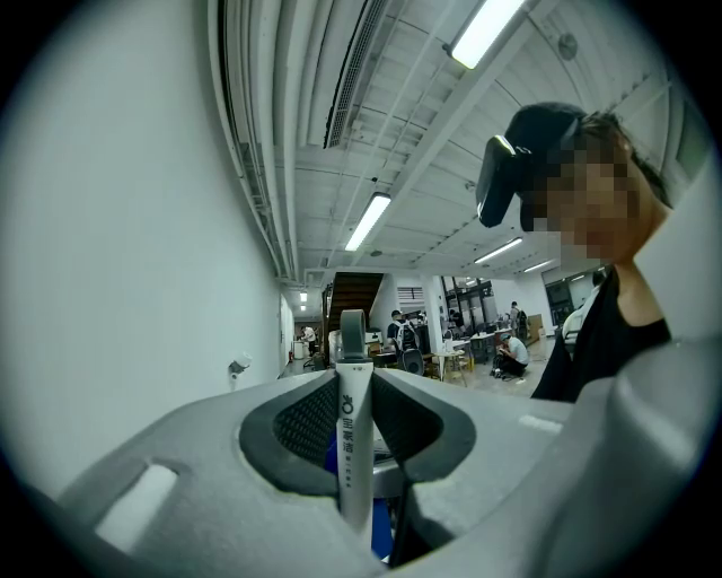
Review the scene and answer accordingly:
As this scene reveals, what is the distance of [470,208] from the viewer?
227.3cm

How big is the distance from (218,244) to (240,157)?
74.0cm

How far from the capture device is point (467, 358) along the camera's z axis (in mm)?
3866

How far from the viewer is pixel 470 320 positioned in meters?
5.077

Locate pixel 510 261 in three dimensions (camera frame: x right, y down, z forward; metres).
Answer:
(4.760, -0.748, 4.201)

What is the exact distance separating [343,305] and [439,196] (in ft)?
10.346

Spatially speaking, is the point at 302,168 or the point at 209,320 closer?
the point at 209,320

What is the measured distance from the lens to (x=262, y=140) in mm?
867

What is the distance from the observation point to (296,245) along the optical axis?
2322 mm

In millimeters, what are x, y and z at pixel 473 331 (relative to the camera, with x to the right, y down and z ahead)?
(3924, 1538, 4984)

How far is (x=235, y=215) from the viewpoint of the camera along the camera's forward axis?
132.5cm

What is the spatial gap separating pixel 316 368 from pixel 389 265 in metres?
3.406

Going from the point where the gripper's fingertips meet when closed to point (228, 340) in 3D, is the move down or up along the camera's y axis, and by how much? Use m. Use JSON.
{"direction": "down", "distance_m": 0.415}

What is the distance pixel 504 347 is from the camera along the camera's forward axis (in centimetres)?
314.5

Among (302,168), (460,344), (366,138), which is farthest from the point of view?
(460,344)

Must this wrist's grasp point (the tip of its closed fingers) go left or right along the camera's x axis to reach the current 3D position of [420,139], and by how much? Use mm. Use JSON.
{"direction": "right", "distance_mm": 599}

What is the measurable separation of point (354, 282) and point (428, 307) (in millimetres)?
1964

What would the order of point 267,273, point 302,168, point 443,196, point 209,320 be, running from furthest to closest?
point 267,273 > point 443,196 > point 302,168 > point 209,320

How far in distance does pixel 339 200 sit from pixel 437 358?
12.236ft

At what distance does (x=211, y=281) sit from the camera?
0.997 metres

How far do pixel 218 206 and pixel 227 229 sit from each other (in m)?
0.245

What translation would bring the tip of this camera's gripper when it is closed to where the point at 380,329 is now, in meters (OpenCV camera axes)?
(0.641, 1.101, 4.308)

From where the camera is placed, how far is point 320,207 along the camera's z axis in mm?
2155

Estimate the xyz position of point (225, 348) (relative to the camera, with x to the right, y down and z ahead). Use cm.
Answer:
(-105.8, 50.8, 114.0)

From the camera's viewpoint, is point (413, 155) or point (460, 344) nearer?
point (413, 155)

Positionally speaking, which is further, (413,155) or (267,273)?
(267,273)

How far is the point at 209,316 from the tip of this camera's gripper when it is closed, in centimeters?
132.5
